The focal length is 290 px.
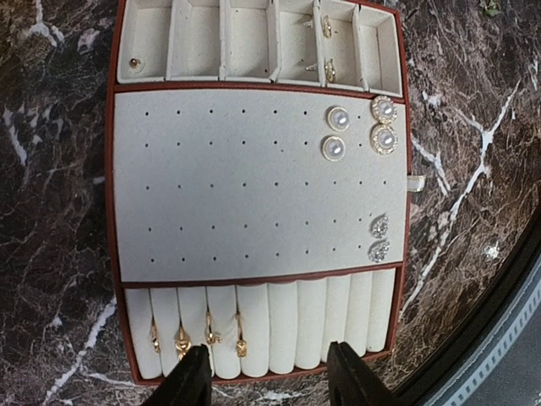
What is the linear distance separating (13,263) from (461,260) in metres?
0.313

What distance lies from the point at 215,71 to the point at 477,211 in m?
0.213

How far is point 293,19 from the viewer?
131mm

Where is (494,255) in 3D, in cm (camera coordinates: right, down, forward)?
(20.5, 4.6, 19.8)

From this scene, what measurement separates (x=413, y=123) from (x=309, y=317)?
0.449ft

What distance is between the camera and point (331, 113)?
0.426ft

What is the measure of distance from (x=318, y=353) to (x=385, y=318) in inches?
1.80

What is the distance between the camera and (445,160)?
17.6 cm

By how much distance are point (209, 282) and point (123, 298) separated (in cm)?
4.3

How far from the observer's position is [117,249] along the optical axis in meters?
0.121

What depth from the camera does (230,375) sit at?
13.7 centimetres

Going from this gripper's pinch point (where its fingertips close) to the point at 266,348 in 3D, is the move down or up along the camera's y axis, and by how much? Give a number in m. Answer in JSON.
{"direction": "down", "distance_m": 0.022}

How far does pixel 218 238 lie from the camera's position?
0.129 m

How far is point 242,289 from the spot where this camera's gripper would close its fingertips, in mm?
45

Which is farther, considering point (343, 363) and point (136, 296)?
point (136, 296)

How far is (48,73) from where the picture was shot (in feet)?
0.404

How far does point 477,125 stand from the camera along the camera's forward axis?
0.592ft

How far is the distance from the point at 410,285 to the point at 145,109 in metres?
0.194

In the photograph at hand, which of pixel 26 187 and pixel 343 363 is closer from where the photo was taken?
pixel 343 363

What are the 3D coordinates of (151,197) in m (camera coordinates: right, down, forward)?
(-0.049, -0.003, 0.122)

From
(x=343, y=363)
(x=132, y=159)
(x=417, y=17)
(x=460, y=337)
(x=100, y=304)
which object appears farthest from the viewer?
(x=460, y=337)

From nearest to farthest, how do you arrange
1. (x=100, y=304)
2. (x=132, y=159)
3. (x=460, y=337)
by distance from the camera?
1. (x=132, y=159)
2. (x=100, y=304)
3. (x=460, y=337)

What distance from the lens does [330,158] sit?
133 mm

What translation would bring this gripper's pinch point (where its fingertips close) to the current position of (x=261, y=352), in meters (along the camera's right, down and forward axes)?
(-0.003, 0.024, 0.047)

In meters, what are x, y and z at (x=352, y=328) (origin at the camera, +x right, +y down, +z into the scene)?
(0.050, 0.071, 0.149)

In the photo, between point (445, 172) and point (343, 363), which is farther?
point (445, 172)

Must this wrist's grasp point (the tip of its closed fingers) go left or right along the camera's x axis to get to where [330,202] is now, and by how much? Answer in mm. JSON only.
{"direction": "right", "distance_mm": 30}
